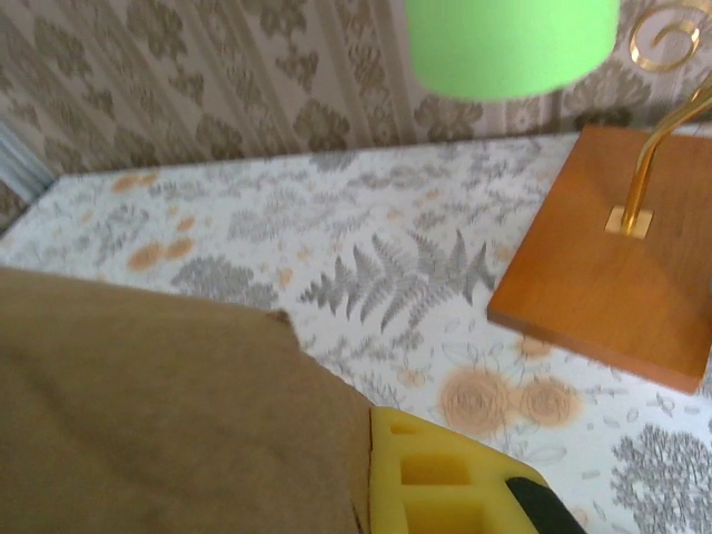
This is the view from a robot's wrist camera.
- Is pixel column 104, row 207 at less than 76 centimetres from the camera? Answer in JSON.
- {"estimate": true}
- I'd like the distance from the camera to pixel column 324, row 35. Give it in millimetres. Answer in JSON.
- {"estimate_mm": 406}
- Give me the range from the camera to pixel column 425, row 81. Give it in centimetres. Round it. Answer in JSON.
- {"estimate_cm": 18}
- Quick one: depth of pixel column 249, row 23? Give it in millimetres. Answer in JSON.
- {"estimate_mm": 415}
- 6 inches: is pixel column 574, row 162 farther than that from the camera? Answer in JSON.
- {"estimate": true}
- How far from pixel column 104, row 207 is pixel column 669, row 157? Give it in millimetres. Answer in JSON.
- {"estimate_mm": 607}
